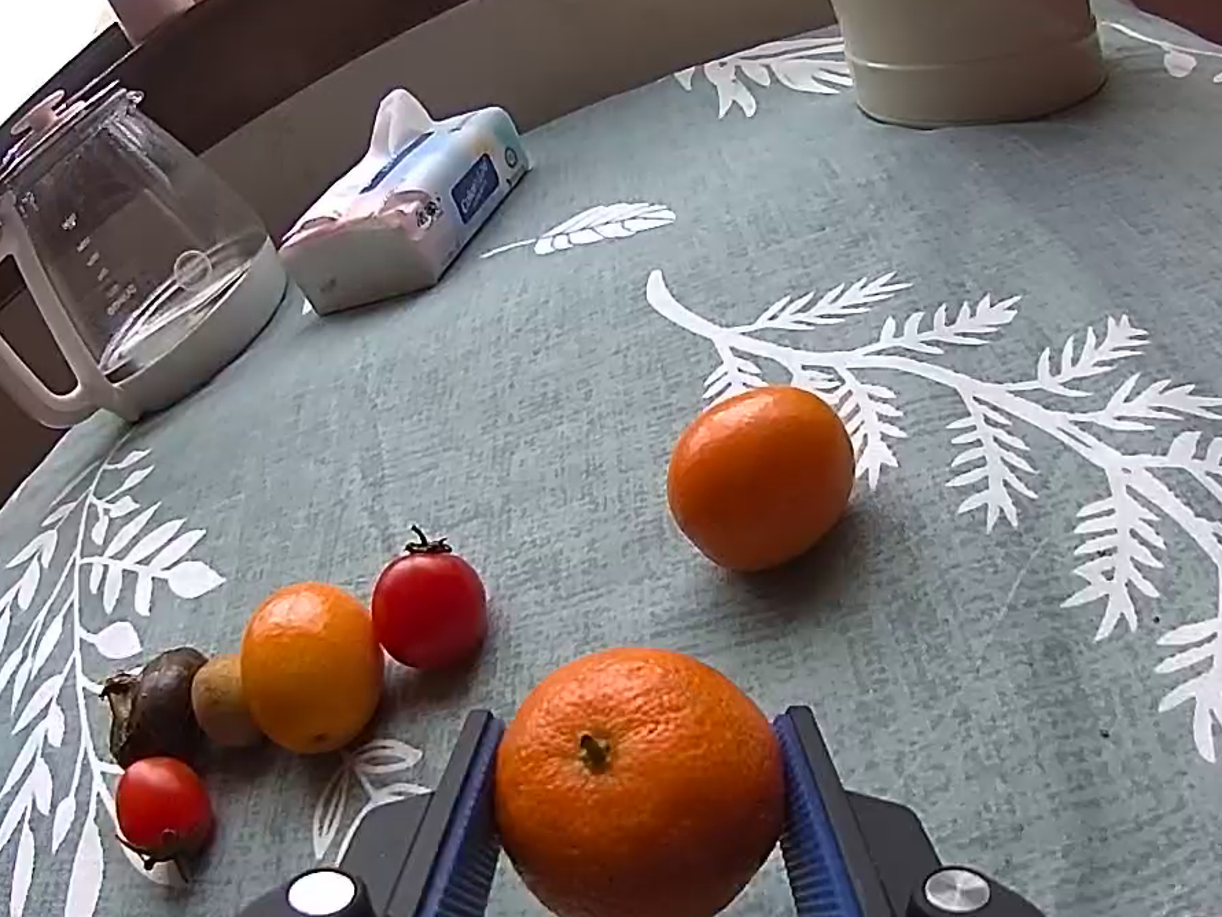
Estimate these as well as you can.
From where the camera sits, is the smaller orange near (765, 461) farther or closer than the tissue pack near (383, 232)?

closer

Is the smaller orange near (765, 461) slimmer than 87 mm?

yep

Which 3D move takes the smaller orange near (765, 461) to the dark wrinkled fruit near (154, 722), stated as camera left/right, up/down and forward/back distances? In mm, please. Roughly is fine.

160 to the left / 68 down / 29 forward

